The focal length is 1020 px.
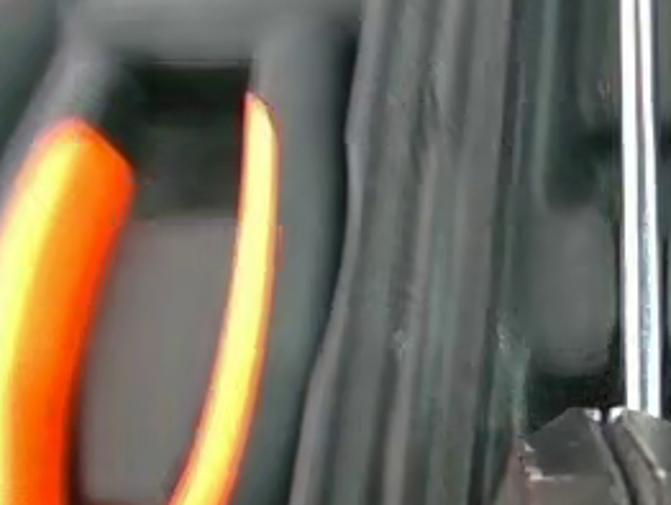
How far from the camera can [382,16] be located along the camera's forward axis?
0.476ft

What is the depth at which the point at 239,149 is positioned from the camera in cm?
15.8

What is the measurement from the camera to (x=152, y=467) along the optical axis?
5.22 inches

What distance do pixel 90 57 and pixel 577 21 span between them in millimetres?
74

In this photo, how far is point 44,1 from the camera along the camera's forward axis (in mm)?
176

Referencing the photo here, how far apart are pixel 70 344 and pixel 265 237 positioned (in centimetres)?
3.3

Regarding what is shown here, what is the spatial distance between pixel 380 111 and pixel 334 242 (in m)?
0.020

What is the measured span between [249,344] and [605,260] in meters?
0.044

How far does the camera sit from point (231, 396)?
0.407 feet

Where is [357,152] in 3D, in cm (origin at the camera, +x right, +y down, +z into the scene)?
(0.3, -1.3, 13.4)

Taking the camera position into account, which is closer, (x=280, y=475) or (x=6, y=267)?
(x=280, y=475)

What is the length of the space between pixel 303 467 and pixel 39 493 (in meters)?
0.038

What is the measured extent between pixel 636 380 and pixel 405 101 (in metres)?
0.048

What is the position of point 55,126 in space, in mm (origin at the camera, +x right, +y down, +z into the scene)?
(-40, -18, 159)

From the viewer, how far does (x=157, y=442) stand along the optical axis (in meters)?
0.134

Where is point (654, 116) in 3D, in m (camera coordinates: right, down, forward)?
(0.042, -0.018, 0.134)

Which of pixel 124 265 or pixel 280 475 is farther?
pixel 124 265

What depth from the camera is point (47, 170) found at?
15.3 cm

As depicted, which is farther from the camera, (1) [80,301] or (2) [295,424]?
(1) [80,301]

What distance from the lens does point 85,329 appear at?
0.482 feet

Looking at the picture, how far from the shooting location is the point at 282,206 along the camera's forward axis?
0.439 feet
